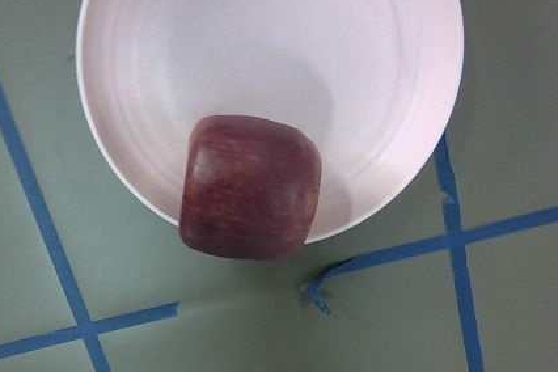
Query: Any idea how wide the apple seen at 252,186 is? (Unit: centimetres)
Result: 6.6
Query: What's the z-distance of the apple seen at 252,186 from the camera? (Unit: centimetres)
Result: 29.1
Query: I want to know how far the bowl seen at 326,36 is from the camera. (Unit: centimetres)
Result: 33.2
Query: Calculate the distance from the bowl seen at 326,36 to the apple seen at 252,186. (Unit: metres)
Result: 0.104
